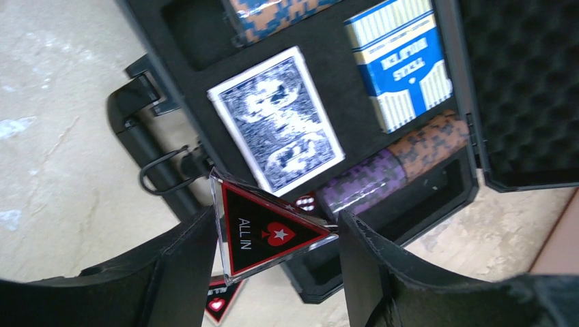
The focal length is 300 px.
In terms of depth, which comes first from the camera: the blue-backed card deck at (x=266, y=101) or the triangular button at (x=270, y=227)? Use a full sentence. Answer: Weighing the blue-backed card deck at (x=266, y=101) against the triangular button at (x=270, y=227) for camera distance, the nearer is the triangular button.
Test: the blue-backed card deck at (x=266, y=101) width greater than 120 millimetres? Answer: No.
